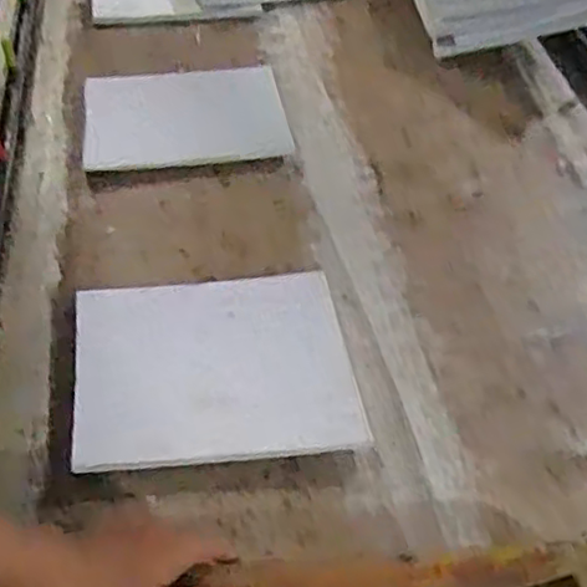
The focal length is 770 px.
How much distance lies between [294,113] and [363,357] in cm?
38.4

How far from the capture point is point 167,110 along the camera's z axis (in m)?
0.972

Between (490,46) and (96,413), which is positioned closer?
(96,413)

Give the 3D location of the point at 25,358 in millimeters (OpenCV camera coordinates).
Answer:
(-270, 66, 768)

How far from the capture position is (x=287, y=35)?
3.641 ft

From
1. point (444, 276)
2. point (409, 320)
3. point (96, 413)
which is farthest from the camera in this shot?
point (444, 276)

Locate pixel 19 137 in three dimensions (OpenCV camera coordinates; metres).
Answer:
(-0.348, -0.197, 0.939)

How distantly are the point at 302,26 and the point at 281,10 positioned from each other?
44mm

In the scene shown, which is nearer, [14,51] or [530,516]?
[530,516]

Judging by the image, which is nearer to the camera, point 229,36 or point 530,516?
point 530,516

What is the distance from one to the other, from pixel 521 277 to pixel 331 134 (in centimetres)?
29.7

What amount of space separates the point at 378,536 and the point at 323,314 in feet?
0.722

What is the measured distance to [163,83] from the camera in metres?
1.003

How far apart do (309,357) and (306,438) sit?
9.0cm

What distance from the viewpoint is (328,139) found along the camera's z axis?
1.019m

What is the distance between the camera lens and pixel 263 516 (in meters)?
0.715

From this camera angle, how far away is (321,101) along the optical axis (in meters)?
1.038

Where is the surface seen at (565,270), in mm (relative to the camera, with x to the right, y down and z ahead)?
(305, -29, 919)

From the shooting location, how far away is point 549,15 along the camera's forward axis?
1040mm

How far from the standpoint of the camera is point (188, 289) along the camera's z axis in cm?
83.0

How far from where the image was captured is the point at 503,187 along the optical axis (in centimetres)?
99.7

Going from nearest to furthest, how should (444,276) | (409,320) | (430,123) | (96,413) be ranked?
(96,413)
(409,320)
(444,276)
(430,123)

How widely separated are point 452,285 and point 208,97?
1.284ft
